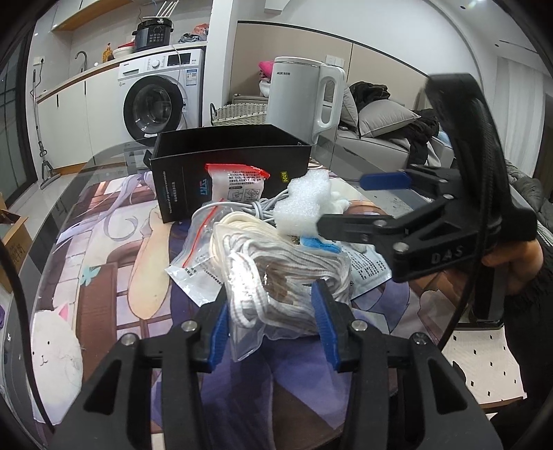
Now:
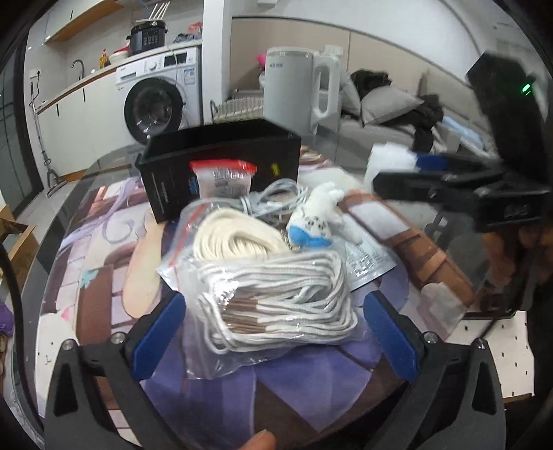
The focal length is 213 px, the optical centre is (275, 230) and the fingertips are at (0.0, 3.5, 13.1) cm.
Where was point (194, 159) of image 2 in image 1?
[208, 160]
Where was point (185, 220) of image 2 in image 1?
[198, 221]
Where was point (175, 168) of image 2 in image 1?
[188, 168]
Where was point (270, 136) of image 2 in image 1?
[281, 142]
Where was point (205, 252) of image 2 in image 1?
[223, 252]
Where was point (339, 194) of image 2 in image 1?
[344, 204]
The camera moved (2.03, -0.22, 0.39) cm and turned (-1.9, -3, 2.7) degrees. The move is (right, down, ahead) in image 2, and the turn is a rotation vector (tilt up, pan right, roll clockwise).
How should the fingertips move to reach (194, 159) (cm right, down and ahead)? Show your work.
Same point in image 1: (208, 160)
Lens distortion: too large to triangulate
Depth ~ 18.8 cm
Right of the camera ~ -7.8 cm
Down from the camera ~ -6.9 cm
From the fingertips = (right, down, depth) - fingertips = (-7.8, -6.9, 18.8) - (0.0, 3.5, 13.1) = (-7.8, -10.4, 5.7) cm
Between the fingers? no
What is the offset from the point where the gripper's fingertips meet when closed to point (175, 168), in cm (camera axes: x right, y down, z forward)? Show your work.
Same point in image 1: (188, 168)
Lens distortion: too large to triangulate
Depth ~ 18.5 cm
Right of the camera ~ -9.7 cm
Down from the camera ~ -6.1 cm
From the fingertips = (right, down, depth) - fingertips = (-9.7, -6.1, 18.5) - (0.0, 3.5, 13.1) = (-9.7, -9.6, 5.4) cm
Between the fingers? no
